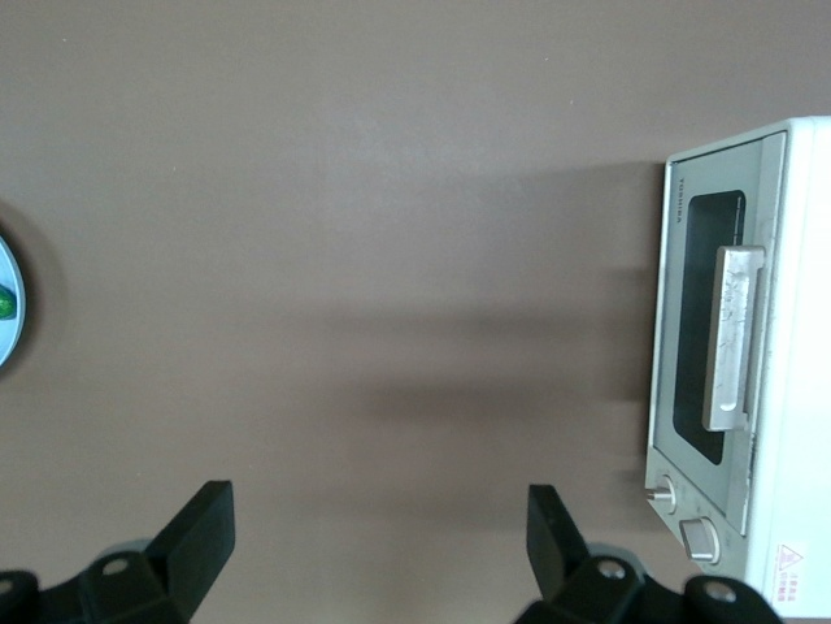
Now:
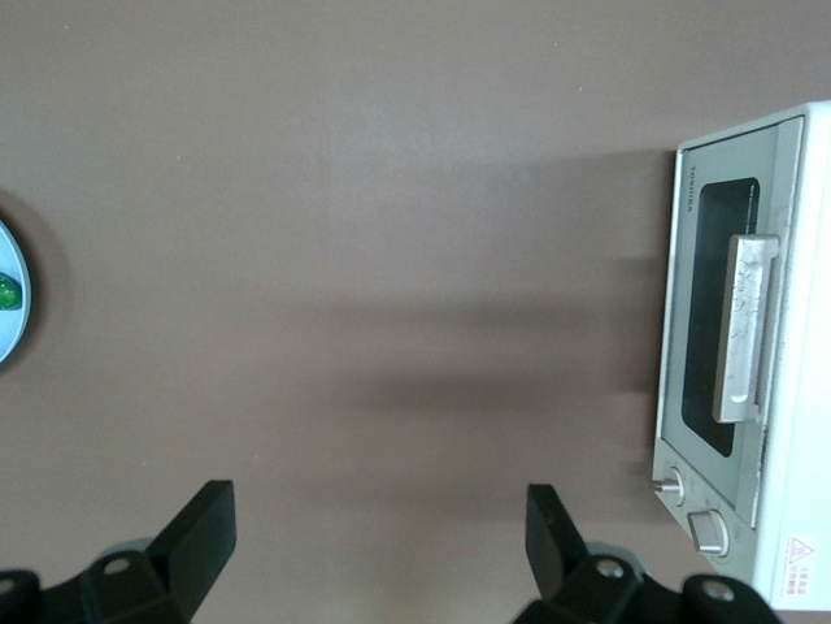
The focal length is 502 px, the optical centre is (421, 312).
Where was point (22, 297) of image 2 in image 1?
[17, 306]
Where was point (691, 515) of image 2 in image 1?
[683, 523]
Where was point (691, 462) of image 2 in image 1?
[682, 470]
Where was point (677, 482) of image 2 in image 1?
[669, 490]
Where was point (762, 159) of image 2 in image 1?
[748, 172]
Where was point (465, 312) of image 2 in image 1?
[459, 322]
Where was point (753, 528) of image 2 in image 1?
[743, 535]
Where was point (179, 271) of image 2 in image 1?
[175, 281]
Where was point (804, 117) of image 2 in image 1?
[786, 132]
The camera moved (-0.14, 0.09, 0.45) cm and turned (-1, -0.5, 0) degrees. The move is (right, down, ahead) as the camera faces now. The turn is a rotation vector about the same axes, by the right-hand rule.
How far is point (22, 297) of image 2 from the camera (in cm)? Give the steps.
Match in image 1: (17, 306)
Lens distortion: small
Without the rotation = (17, 306) rotated by (1, 0.5, 0) degrees = (24, 297)
Parallax in x = 24 - 22 = 2 px, too small to triangulate
Estimated depth ≈ 53.8 cm
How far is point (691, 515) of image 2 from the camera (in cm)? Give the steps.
Match in image 1: (683, 523)
Lens distortion: small
Without the rotation = (683, 523) rotated by (1, 0.5, 0) degrees = (687, 514)
Parallax in x = 687 - 691 = -4 px, too small to triangulate
Estimated depth ≈ 42.7 cm
